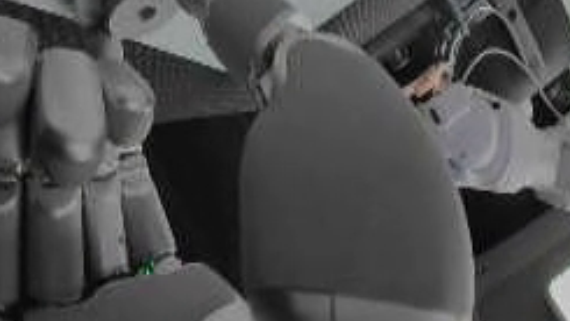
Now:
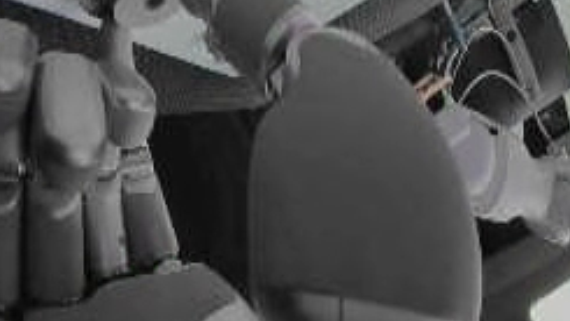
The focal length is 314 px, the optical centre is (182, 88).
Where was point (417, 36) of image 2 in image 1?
[419, 24]
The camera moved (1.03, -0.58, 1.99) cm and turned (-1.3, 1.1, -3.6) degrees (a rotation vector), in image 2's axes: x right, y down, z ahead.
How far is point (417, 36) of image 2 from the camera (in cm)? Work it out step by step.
In image 1: (419, 24)
Lens distortion: too large to triangulate
Estimated depth ≈ 115.2 cm
